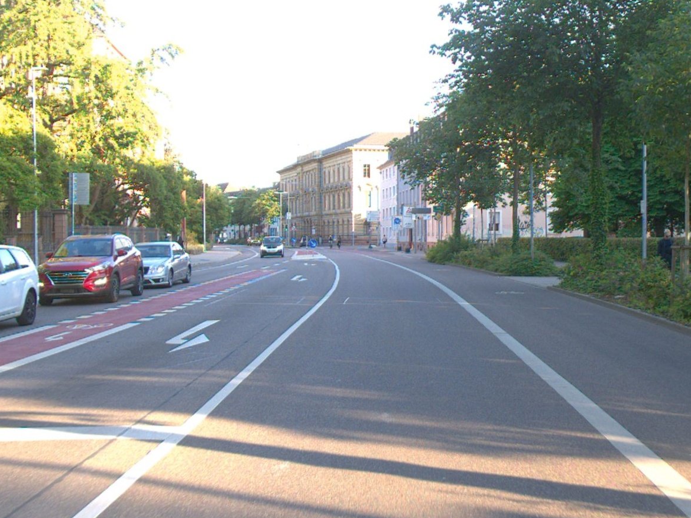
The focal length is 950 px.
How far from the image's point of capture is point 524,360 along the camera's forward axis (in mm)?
11899

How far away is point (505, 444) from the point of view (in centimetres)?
717

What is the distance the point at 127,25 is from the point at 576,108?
3966 cm

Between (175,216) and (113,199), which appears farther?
(175,216)

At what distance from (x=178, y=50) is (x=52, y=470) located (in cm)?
5270

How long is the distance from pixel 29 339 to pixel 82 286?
7.81m

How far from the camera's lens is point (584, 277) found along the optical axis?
26.4 meters

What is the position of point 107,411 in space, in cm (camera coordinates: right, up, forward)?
(-211, -129, 875)

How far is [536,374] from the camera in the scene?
1086cm

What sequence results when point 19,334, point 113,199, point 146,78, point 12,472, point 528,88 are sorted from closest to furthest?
1. point 12,472
2. point 19,334
3. point 528,88
4. point 146,78
5. point 113,199

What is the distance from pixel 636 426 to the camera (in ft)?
25.7

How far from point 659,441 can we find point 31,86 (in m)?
59.1

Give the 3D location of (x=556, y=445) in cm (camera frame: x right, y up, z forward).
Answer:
(159, -134, 713)

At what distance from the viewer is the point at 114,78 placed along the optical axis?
50.0m

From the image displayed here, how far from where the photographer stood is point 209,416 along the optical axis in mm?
8326

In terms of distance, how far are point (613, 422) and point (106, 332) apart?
10.6 m

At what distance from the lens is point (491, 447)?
7.08 meters

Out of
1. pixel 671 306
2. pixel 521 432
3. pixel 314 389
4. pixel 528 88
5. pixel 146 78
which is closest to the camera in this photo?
pixel 521 432

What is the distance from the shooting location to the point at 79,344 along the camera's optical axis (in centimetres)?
1495

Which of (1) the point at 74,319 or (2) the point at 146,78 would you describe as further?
(2) the point at 146,78

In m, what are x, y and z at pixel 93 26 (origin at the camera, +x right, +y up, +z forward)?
(-15.29, 13.57, 59.48)

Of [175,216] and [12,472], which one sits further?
[175,216]

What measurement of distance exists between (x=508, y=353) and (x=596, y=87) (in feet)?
43.4
